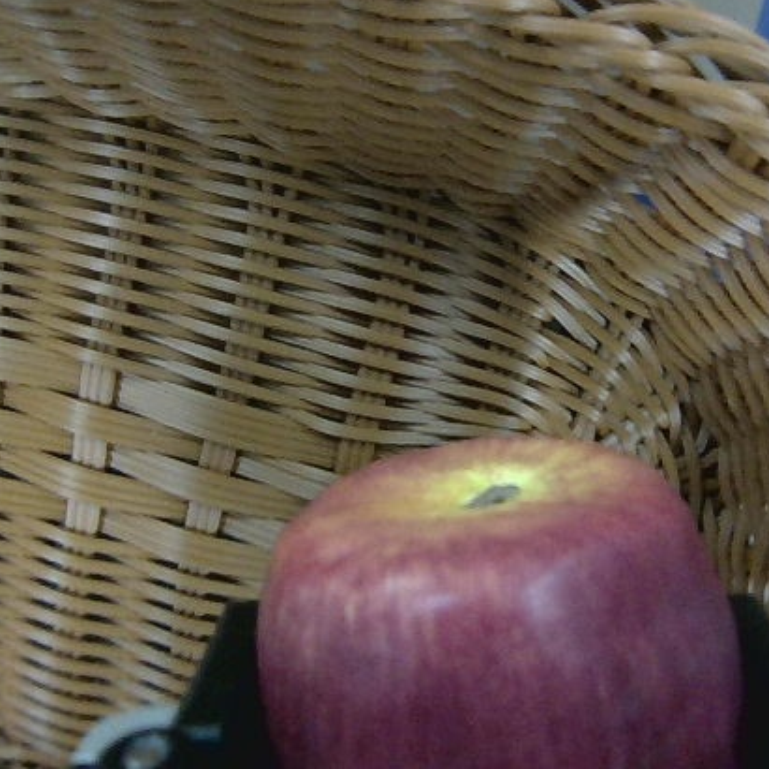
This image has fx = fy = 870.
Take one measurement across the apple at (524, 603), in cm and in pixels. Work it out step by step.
Physical size ≈ 7.1 cm
Edge pixels: (261, 603), (728, 603)
Size in the image = 728 − 261 = 467 px
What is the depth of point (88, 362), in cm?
21.4
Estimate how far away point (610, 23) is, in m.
0.151
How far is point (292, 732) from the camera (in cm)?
12.1
